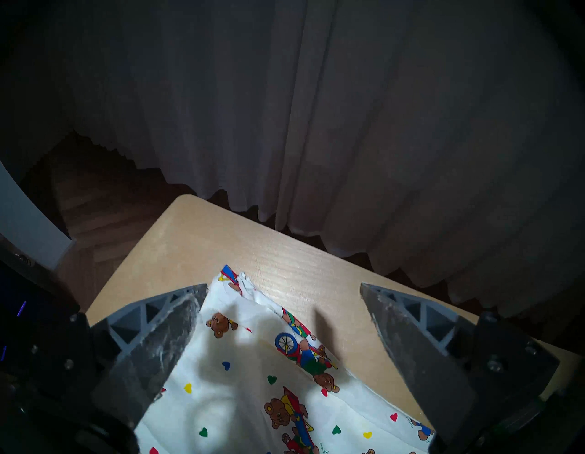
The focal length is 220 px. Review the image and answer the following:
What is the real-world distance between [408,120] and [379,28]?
0.828 feet

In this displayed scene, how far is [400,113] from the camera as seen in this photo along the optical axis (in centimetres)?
57.7

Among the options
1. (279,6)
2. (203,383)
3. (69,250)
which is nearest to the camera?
(203,383)

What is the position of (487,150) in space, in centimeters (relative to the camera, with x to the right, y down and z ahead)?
(56.1, -21.2, 53.2)

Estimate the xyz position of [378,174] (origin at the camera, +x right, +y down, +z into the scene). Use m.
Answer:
(0.313, -0.178, 0.755)

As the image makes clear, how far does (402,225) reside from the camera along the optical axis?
0.887 m

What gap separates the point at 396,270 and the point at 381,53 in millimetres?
968

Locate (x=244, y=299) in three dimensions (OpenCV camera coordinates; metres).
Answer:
(-0.046, 0.078, 0.233)

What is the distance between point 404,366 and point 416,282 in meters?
1.220

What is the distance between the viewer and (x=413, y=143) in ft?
2.054

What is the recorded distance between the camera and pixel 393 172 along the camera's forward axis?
728 millimetres

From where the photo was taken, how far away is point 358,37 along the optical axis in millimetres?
473

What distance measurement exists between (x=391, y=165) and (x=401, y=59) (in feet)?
1.054

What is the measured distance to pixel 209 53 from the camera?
0.614m

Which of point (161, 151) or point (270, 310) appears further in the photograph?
point (161, 151)

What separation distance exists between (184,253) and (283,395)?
0.212 meters

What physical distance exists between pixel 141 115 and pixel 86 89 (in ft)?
1.361

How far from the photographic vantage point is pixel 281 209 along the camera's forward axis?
3.504 feet

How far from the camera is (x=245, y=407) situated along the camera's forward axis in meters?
0.199

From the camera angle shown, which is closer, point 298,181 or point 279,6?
point 279,6

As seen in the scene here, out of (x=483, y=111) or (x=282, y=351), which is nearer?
(x=282, y=351)

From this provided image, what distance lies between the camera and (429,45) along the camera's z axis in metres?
0.419

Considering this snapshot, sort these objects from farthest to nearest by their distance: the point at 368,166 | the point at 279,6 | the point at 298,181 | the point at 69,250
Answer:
the point at 69,250, the point at 298,181, the point at 368,166, the point at 279,6
